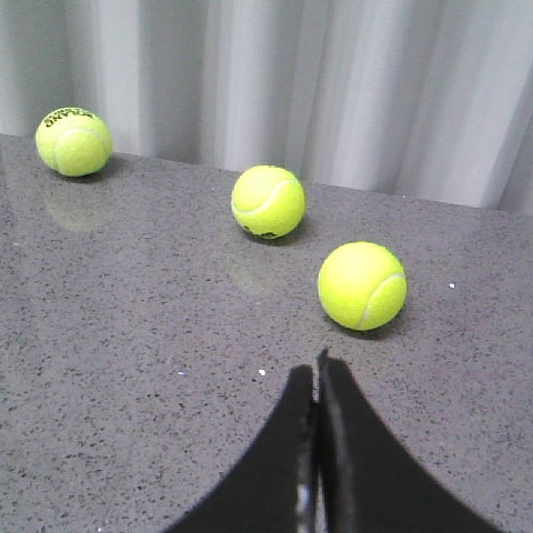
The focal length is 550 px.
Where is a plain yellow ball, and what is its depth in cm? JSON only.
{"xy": [361, 277], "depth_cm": 38.8}
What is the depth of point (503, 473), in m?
0.332
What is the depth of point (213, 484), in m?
0.298
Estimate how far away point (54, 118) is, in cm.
52.3
